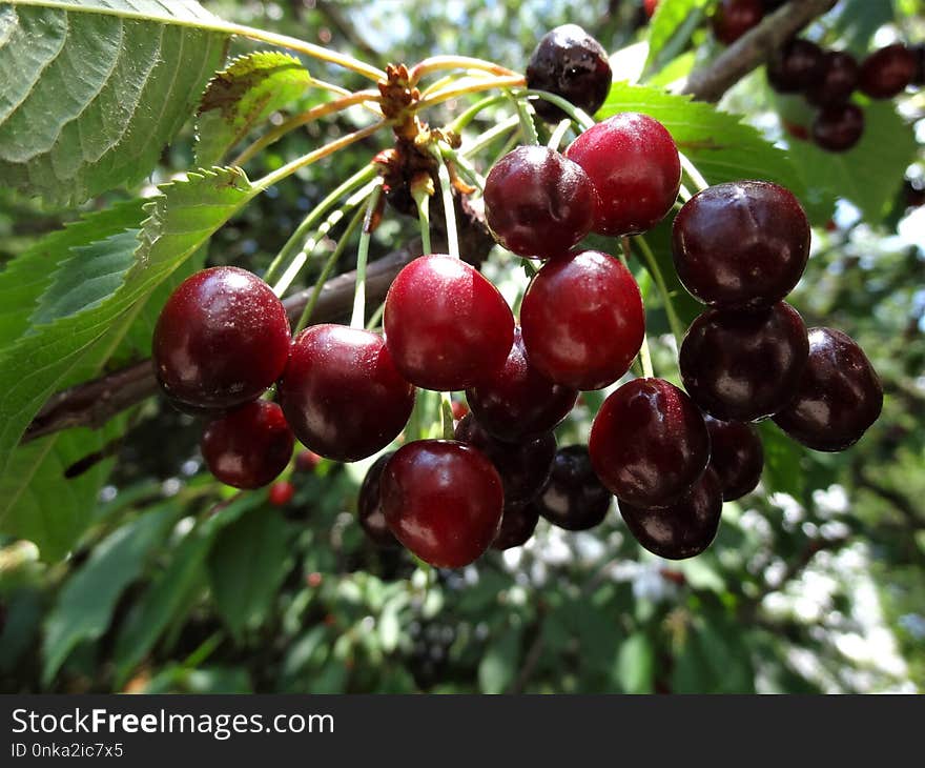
<question>Width of the cherry at <220, 339> greater than 0.01 m? Answer in JSON.</question>
<answer>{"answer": true}</answer>
<question>Ranking the cherry at <220, 339> and the cherry stem at <306, 120> by distance from the camera, which comes out farther? Answer in JSON.</question>
<answer>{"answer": "cherry stem"}</answer>
